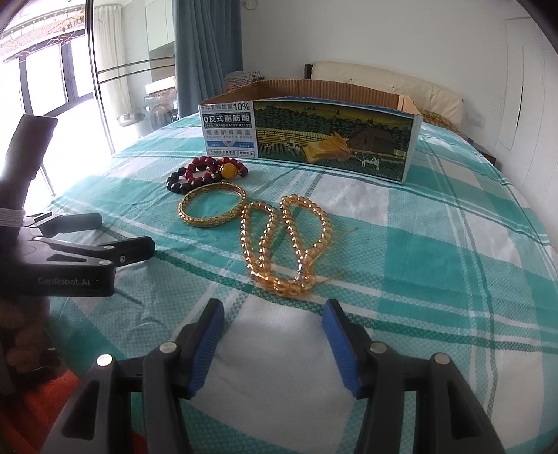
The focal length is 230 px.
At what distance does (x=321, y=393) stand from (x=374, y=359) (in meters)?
0.04

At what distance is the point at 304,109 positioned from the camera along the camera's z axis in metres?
0.23

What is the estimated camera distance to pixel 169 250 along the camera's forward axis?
0.16 m

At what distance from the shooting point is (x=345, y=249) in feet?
0.53

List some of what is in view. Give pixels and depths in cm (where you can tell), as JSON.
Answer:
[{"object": "bangle", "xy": [212, 206]}, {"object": "box", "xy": [313, 131], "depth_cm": 24.4}, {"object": "necklace", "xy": [294, 237]}, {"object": "bracelets", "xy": [201, 171]}]

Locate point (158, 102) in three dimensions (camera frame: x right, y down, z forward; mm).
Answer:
(-1375, -1485, 2095)

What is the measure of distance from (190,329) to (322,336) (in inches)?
2.70

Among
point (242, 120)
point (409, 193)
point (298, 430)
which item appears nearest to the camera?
point (298, 430)

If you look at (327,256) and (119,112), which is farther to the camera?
(119,112)

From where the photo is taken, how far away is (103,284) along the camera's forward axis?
91 mm

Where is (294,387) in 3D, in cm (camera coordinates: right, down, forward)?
(0.8, 7.6, 8.9)

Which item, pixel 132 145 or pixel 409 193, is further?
pixel 132 145

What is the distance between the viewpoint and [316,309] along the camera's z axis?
0.12m

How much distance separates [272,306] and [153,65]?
262.8 cm

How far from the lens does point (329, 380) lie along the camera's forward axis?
9.1cm

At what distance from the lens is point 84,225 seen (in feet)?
0.57

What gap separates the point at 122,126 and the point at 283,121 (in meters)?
3.12

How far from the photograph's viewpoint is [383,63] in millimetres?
1733
